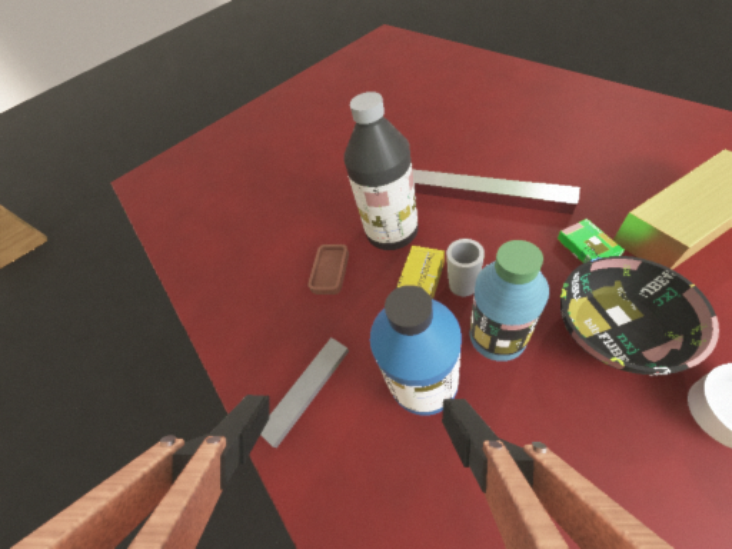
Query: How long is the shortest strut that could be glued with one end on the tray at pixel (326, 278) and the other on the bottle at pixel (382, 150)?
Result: 1.2 inches
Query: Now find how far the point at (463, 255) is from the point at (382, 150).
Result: 5.4 inches
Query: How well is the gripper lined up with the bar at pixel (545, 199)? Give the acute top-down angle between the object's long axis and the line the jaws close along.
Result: 23 deg
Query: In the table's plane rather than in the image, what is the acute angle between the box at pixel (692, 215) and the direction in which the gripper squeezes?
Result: 31 deg
